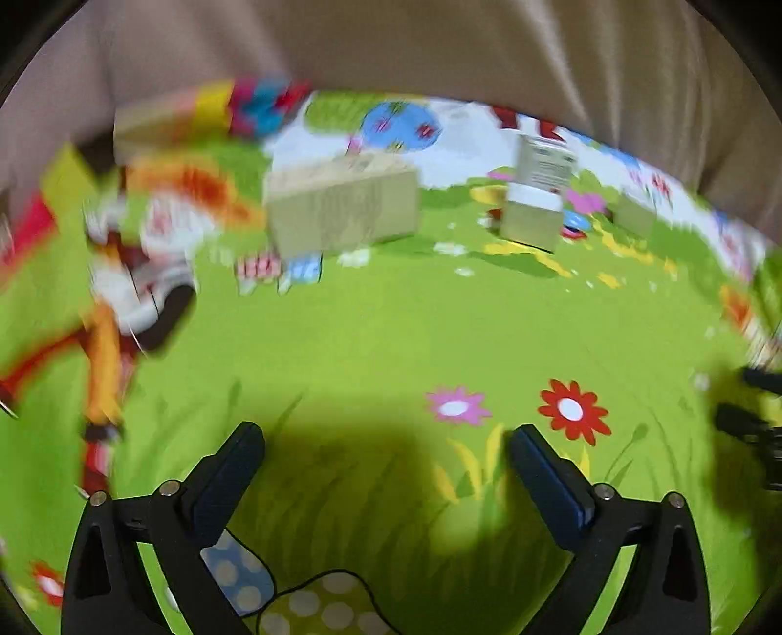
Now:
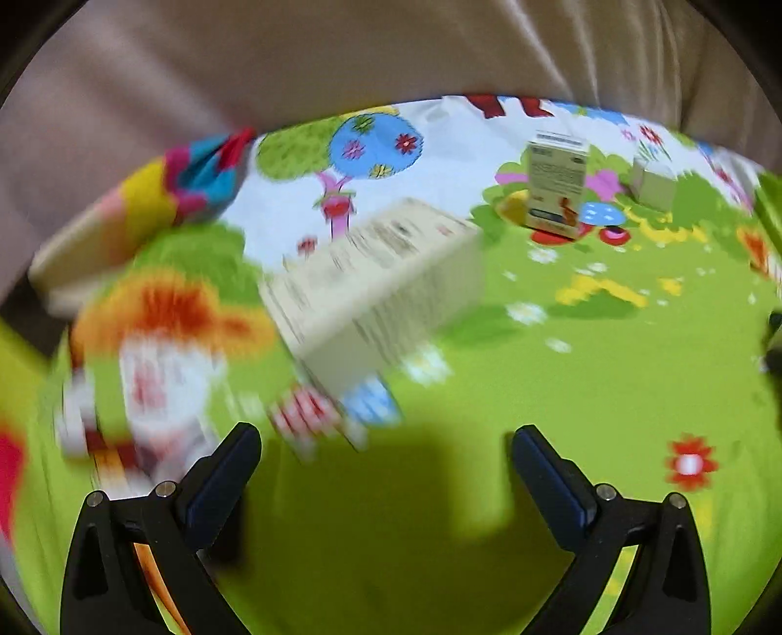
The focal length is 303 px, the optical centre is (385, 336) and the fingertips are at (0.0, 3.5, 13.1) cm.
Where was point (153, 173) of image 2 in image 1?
[222, 91]
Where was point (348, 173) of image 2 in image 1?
[371, 142]
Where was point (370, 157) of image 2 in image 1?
[393, 133]
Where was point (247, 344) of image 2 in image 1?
[241, 222]
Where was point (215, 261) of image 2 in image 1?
[244, 170]
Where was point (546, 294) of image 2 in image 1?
[475, 243]
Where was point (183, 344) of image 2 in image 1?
[199, 208]
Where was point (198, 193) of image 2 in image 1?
[250, 119]
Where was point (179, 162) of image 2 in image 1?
[244, 91]
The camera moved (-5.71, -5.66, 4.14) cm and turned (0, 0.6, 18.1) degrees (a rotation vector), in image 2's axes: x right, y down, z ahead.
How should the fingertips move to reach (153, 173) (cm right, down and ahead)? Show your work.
Same point in image 1: (222, 91)
Lens distortion: too large to triangulate
Depth ≈ 15.5 cm
Right of the camera ≈ -17.9 cm
Down from the camera ≈ -12.6 cm
From the fingertips = (right, down, depth) − fingertips = (-17.9, -12.6, 15.5) − (0.0, 3.5, 13.1) = (-17.9, -16.1, 2.4) cm
Would the fingertips close on that exact spot? no
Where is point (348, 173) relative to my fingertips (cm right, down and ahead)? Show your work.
Same point in image 1: (371, 142)
Lens distortion: too large to triangulate
Depth ≈ 27.7 cm
Right of the camera ≈ -3.8 cm
Down from the camera ≈ -16.8 cm
From the fingertips = (right, down, depth) − fingertips = (-3.8, -16.8, 27.7) − (0.0, 3.5, 13.1) = (-3.8, -20.3, 14.6) cm
Would the fingertips close on that exact spot? no
